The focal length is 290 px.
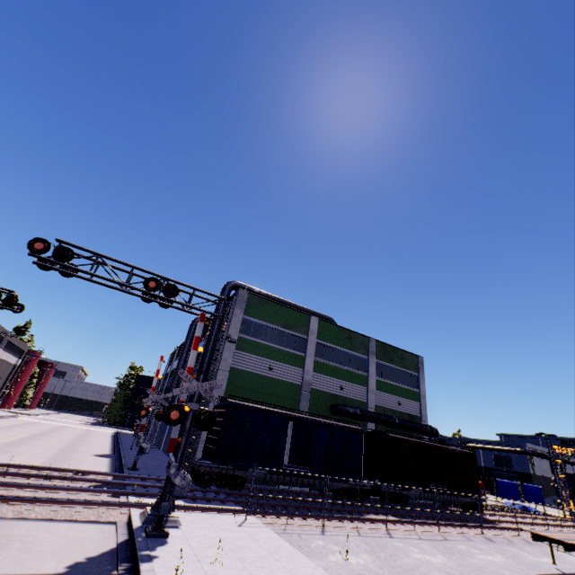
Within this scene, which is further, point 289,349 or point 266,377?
point 289,349

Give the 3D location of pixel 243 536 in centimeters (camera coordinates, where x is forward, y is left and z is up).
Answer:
(1046, 159, -907)

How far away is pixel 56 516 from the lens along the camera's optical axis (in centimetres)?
982

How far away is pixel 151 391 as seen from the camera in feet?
69.2

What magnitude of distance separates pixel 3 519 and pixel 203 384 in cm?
707

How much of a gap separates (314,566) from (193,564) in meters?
3.81

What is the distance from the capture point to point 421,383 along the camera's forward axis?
3428 cm

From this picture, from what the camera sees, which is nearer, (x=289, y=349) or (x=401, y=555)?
(x=401, y=555)

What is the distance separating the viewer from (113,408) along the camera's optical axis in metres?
65.6

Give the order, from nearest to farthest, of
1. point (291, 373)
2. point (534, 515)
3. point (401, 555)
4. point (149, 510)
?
point (149, 510) < point (401, 555) < point (291, 373) < point (534, 515)

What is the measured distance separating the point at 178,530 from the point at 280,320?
1900cm

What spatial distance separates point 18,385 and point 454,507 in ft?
266

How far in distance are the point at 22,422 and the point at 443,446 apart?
53111 millimetres

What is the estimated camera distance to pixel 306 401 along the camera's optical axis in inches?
1029

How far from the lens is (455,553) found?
1459cm

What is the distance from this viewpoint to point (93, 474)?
623 inches

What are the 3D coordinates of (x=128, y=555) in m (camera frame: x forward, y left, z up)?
(8.07, 4.45, -7.53)

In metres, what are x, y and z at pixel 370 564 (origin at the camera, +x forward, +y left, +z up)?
(11.30, -3.27, -10.89)

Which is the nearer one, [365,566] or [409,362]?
[365,566]

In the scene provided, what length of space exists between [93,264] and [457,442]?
9251cm

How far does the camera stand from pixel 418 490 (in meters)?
22.8

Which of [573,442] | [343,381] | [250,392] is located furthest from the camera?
[573,442]

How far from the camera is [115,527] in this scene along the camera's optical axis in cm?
1000
